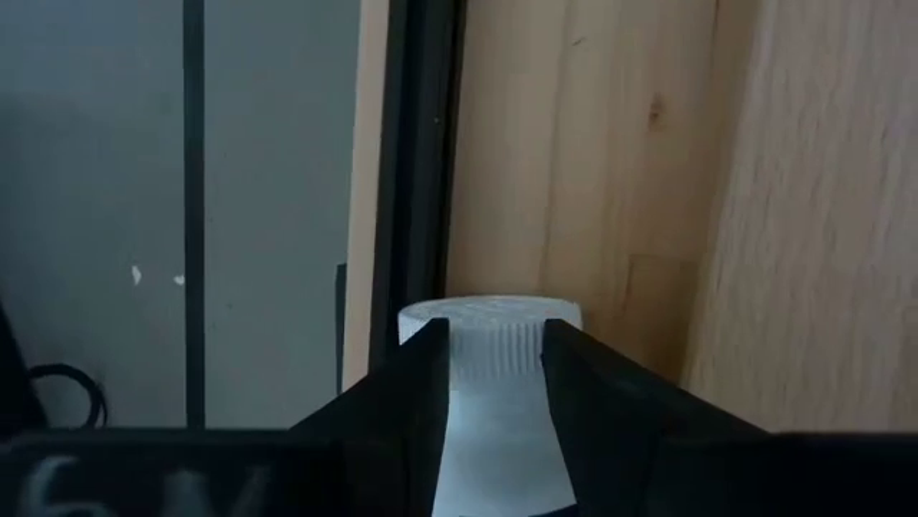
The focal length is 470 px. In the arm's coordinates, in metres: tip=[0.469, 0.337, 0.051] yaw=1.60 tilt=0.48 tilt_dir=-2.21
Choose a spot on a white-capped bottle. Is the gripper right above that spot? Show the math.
White-capped bottle: at (488, 361)
Spot straight below the gripper: (505, 343)
Offset right in the image ≈ -0.003 m
Offset up in the image ≈ -0.004 m
Image right, in the arm's axes = (cos(yaw), sin(yaw)) = (cos(1.60), sin(1.60)) = (-0.029, 1.000)
Image up, in the arm's axes = (-sin(yaw), cos(yaw)) = (-1.000, -0.029)
Move = offset right × image right + offset up × image up = -0.003 × (-0.029, 1.000) + (-0.004) × (-1.000, -0.029) = (0.004, -0.003) m
New position = tip + move = (0.469, 0.337) + (0.004, -0.003) = (0.473, 0.334) m
Distance to move = √(0.004² + (-0.003)²) = 0.005 m
Lined up (within 0.02 m)? 0.005 < 0.02, so yes
